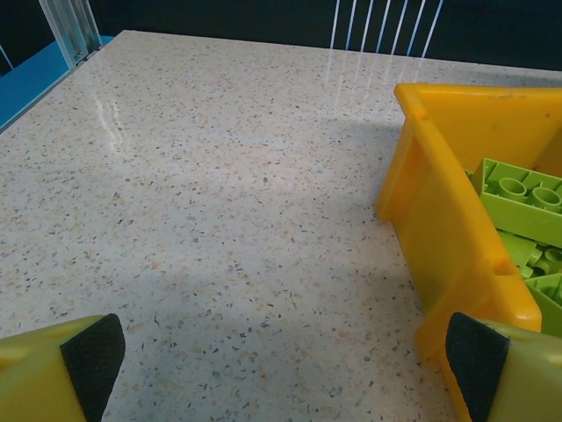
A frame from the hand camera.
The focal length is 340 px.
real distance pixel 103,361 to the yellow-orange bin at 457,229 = 124 millimeters
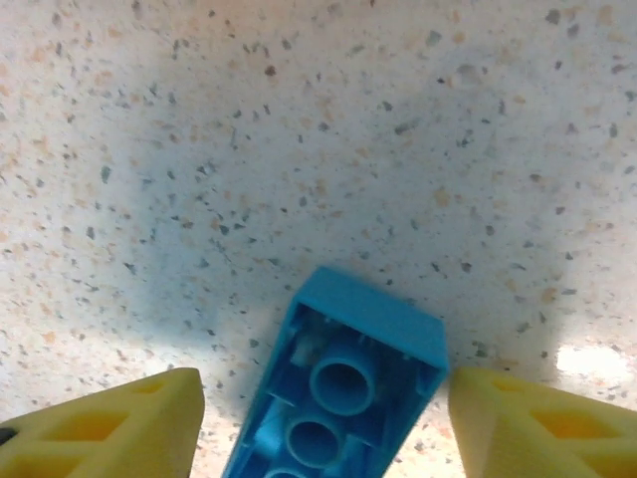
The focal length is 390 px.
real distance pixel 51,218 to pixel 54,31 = 51 millimeters
